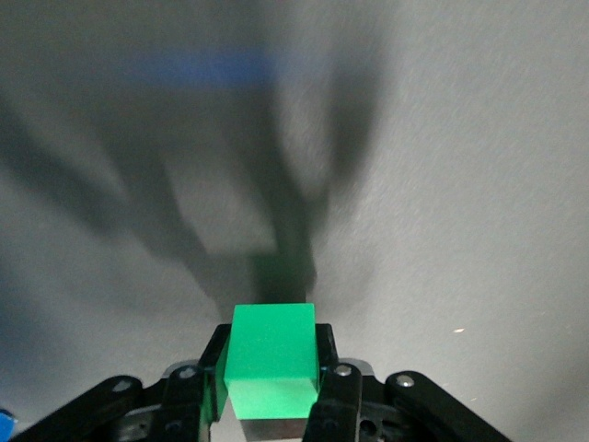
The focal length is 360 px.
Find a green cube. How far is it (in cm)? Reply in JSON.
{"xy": [272, 366], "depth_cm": 12.9}
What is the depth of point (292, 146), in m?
0.12
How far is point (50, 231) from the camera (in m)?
0.14
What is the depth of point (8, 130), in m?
0.11
